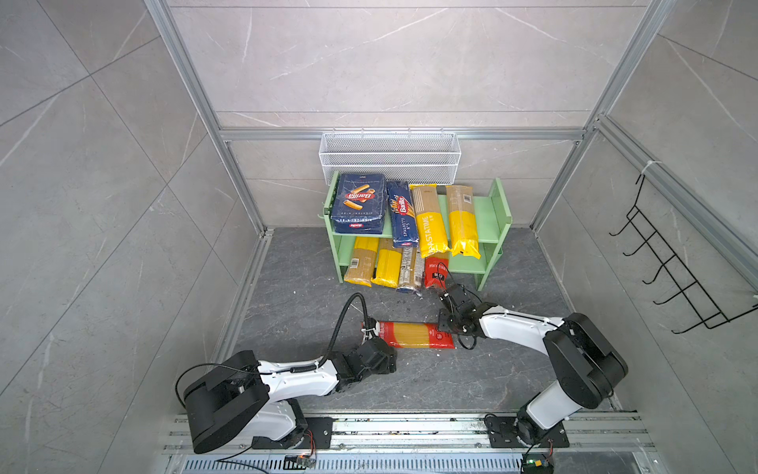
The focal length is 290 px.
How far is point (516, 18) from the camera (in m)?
0.72
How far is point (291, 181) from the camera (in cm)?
108.6
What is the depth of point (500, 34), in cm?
73.9
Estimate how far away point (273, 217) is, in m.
1.21
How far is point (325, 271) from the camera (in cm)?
109.3
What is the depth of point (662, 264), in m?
0.70
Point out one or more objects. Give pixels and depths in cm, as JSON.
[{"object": "blue Barilla rigatoni box", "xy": [359, 204], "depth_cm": 82.6}, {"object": "yellow spaghetti bag", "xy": [360, 270], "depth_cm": 90.2}, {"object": "blue Barilla spaghetti box", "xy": [404, 219], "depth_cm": 81.8}, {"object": "large yellow spaghetti bag front", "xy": [388, 262], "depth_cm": 92.0}, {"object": "yellow spaghetti bag with lettering", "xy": [433, 237], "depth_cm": 77.8}, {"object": "yellow spaghetti bag", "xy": [463, 227], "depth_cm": 80.5}]
